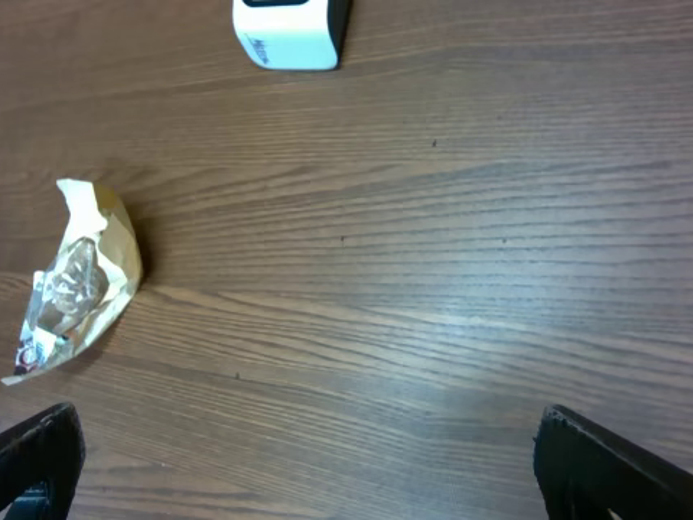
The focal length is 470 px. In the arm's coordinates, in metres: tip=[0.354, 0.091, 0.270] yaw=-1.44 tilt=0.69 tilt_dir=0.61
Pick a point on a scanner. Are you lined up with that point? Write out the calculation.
Scanner: pixel (288, 33)
Spot straight below the gripper: (438, 364)
Error right in the picture ≈ -0.109 m
Error up in the picture ≈ 0.273 m
Picture right, in the arm's axes = (cos(yaw), sin(yaw)) = (cos(-1.44), sin(-1.44)) = (0.130, -0.991)
Picture up, in the arm's axes = (-sin(yaw), cos(yaw)) = (0.991, 0.130)
Move = error right * picture right + error up * picture up = -0.109 * (0.130, -0.991) + 0.273 * (0.991, 0.130) = (0.256, 0.144) m
New position = tip + move = (0.354, 0.091) + (0.256, 0.144) = (0.610, 0.235) m
Distance to move = sqrt(0.256^2 + 0.144^2) = 0.294 m
Lined up (within 0.02 m)? 0.294 >= 0.02, so no
